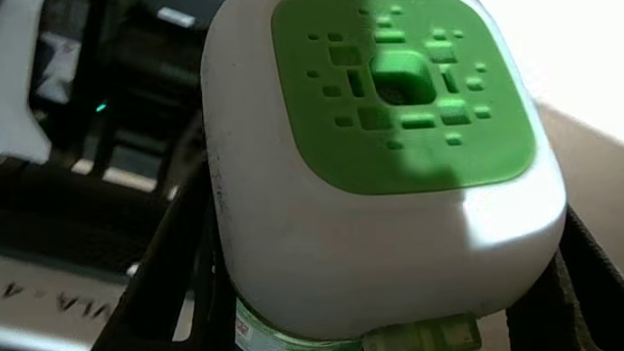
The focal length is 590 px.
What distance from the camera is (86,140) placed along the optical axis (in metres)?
0.87

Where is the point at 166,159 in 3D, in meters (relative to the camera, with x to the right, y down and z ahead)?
(-0.207, -0.022, 0.826)

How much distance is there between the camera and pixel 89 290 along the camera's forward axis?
1.153 feet

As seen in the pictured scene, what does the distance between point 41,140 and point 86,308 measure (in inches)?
22.70

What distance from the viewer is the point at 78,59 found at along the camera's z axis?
81.4cm

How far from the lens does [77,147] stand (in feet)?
2.86

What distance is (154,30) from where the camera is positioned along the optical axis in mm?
802

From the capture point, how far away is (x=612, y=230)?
4.450 feet

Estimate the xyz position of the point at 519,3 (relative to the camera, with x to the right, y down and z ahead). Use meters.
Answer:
(0.080, -0.067, 0.227)

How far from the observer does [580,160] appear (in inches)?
48.69

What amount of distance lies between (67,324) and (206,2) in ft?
1.78

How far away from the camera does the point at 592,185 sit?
1277 millimetres

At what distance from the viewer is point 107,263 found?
1.226 feet

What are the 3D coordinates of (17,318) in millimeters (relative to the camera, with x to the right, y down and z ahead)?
(-162, 78, 318)
